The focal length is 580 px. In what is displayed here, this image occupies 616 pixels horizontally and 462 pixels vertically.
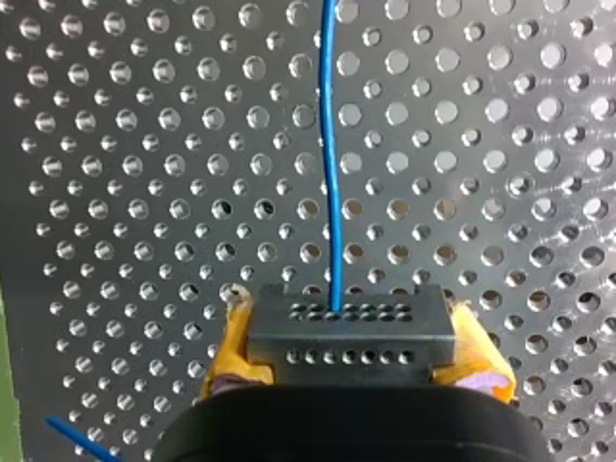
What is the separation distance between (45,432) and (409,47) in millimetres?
270

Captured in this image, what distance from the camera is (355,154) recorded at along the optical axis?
249mm

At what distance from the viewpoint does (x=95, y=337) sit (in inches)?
11.67

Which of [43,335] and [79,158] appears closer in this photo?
[79,158]

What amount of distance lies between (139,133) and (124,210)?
37 millimetres

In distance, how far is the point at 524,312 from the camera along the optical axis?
0.248 metres

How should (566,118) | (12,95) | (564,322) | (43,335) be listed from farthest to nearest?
(43,335), (12,95), (564,322), (566,118)

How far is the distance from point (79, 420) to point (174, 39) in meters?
0.200

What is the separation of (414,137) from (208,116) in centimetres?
9.0

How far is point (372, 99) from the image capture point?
0.241 metres

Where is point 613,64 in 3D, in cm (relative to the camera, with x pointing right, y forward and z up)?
(11.7, 21.9, 6.4)

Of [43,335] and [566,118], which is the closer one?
[566,118]

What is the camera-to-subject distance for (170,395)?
29.6 cm

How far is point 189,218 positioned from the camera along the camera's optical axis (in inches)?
10.64

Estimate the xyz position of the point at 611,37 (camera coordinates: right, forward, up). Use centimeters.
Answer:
(11.5, 21.7, 7.3)

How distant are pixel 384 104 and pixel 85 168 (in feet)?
0.459

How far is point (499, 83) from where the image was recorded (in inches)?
9.01

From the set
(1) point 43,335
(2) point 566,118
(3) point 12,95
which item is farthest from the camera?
(1) point 43,335

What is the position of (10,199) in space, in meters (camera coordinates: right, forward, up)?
(-0.141, 0.287, 0.015)

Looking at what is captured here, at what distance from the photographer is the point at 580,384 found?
0.254 meters

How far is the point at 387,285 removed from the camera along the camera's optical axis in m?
0.259

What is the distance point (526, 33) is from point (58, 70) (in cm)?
19.9
